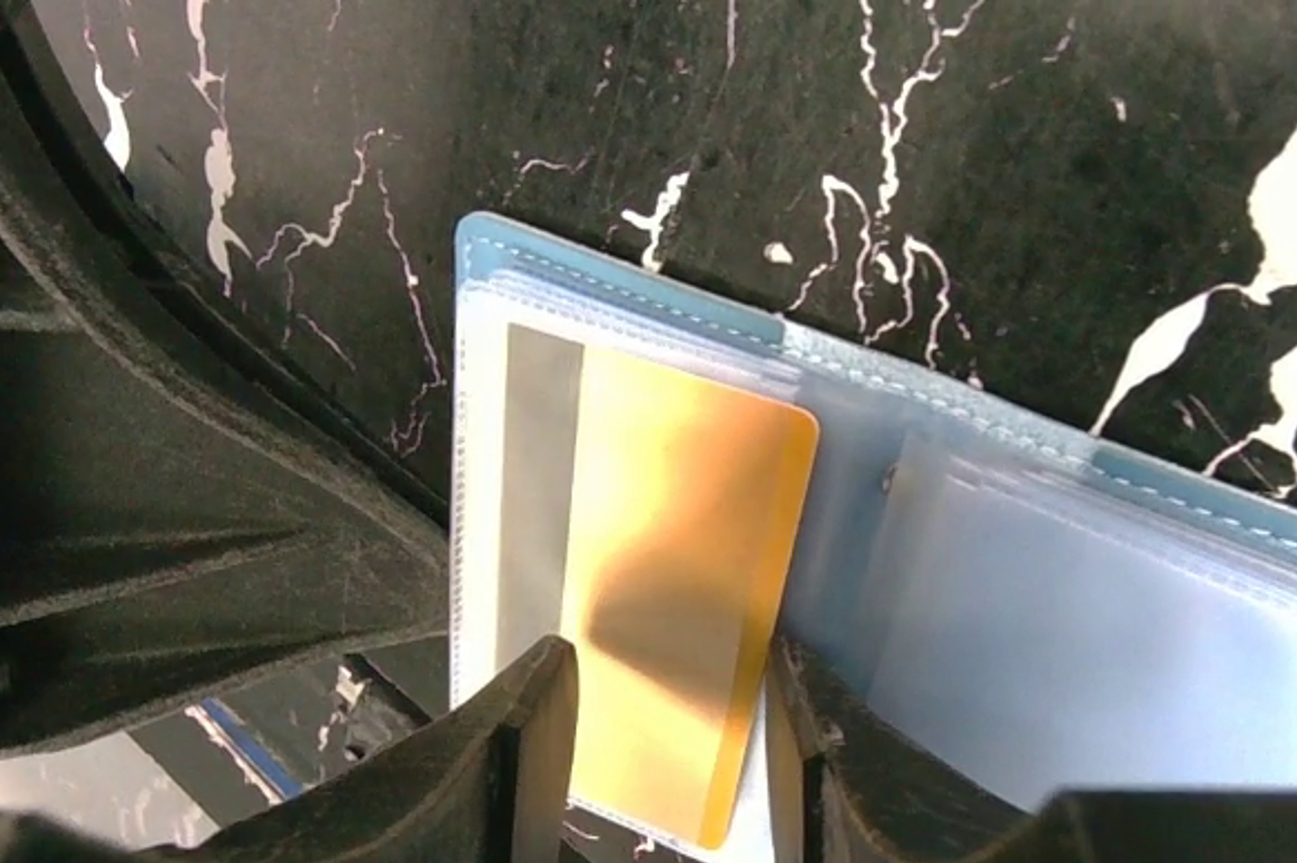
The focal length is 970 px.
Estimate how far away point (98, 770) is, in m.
0.363
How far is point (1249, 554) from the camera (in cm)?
11.1
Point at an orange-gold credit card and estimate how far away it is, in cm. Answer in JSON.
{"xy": [697, 450], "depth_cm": 14.1}
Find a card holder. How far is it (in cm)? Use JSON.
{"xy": [1084, 612], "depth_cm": 12.3}
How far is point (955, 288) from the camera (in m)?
0.117
